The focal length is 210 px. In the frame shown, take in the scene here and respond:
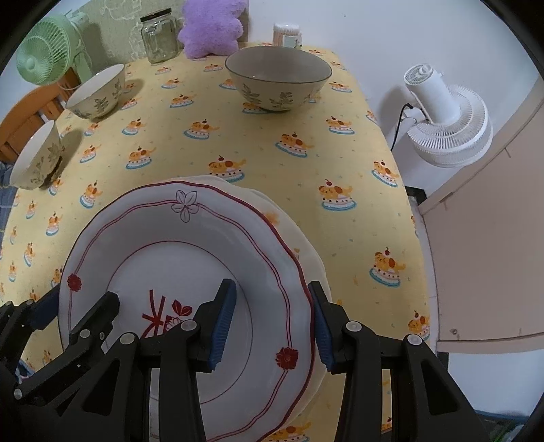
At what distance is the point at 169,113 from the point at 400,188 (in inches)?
12.65

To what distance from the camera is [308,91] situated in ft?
0.61

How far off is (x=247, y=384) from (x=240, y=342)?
1.08 inches

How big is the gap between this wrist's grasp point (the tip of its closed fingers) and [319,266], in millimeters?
36

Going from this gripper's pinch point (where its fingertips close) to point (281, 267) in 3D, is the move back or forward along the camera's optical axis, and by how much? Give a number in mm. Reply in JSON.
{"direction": "back", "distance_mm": 22}

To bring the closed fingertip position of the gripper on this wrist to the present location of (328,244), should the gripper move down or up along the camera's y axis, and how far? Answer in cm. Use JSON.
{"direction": "up", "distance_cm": 2.6}

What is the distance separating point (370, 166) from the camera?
0.22 metres

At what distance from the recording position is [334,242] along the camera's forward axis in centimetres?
18.5

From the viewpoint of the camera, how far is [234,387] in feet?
0.33

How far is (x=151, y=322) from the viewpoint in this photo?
11.7 centimetres

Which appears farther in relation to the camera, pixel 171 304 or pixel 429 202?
pixel 429 202

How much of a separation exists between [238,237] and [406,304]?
0.17 m

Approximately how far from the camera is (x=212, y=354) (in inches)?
2.58

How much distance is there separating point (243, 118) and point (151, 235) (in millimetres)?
188

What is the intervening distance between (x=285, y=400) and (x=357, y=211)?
0.18 m

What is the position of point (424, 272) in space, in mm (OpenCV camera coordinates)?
(167, 42, 180)

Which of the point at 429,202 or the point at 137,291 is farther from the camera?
the point at 429,202

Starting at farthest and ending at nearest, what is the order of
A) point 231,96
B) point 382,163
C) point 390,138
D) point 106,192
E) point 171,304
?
point 390,138 → point 231,96 → point 382,163 → point 106,192 → point 171,304

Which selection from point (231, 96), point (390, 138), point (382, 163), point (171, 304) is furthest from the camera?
point (390, 138)

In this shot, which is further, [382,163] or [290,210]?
[382,163]

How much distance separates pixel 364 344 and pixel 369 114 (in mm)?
328

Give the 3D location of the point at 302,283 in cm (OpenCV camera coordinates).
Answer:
(1.6, 2.5, 10.2)

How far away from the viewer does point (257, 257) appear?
11.2 cm

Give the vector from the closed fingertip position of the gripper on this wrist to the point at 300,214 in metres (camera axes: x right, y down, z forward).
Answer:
(0.027, -0.054, 0.063)

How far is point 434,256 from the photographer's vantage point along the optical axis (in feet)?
3.10

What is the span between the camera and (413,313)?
0.536 feet

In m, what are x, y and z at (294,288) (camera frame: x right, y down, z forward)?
(0.012, 0.028, 0.102)
